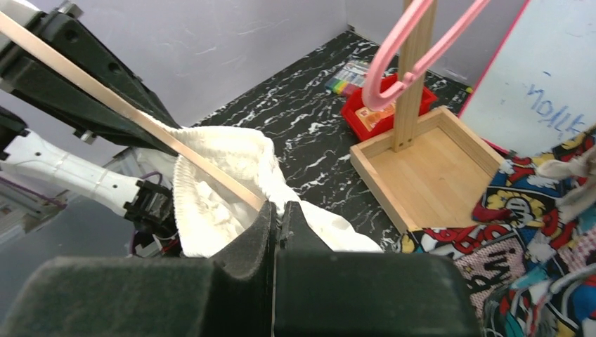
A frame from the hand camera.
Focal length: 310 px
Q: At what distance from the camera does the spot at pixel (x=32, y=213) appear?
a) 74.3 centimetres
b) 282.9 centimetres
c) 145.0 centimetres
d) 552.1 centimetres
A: a
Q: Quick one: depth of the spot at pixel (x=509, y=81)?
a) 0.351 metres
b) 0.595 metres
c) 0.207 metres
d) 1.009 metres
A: b
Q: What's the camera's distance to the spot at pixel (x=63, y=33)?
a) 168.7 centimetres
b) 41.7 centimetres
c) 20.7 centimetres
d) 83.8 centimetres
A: c
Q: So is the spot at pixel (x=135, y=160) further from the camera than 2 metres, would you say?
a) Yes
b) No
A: b
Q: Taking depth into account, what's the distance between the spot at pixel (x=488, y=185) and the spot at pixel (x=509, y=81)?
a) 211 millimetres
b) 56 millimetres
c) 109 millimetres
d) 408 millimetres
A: a
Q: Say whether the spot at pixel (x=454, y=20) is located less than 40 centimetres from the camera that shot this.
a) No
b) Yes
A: a
